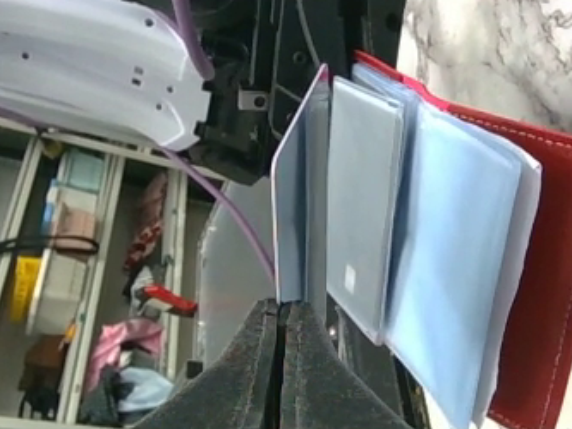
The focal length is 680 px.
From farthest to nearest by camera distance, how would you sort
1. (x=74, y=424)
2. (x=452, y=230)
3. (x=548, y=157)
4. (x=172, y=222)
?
(x=172, y=222) > (x=74, y=424) > (x=452, y=230) > (x=548, y=157)

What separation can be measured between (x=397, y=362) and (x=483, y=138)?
0.305 metres

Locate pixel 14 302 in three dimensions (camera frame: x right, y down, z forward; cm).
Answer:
(-97.5, 31.9, 245.7)

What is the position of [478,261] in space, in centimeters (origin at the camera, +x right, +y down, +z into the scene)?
(5.7, 1.4, 19.7)

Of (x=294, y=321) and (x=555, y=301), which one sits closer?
(x=294, y=321)

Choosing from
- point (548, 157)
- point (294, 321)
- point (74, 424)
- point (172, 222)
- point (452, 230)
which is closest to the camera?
point (294, 321)

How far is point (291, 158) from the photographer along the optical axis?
0.878 ft

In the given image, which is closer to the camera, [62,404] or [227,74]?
[227,74]

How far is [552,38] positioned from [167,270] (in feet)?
8.368

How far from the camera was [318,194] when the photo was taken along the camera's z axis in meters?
0.279

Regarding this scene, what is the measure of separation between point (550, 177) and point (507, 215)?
0.071 feet

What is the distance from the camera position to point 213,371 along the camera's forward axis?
101mm

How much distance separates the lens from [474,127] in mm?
201

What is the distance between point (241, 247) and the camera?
3.147 ft

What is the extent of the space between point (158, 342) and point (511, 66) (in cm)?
214.8

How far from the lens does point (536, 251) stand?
0.643 ft

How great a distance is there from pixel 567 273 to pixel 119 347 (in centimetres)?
231.5

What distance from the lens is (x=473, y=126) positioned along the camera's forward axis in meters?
0.201

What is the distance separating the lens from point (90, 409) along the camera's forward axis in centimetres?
222.1

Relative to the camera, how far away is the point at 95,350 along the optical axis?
7.877 feet

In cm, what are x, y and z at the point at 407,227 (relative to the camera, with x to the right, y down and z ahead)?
(4.4, 0.5, 23.9)

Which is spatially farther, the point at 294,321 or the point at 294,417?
the point at 294,321

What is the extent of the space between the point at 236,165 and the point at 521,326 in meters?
0.436
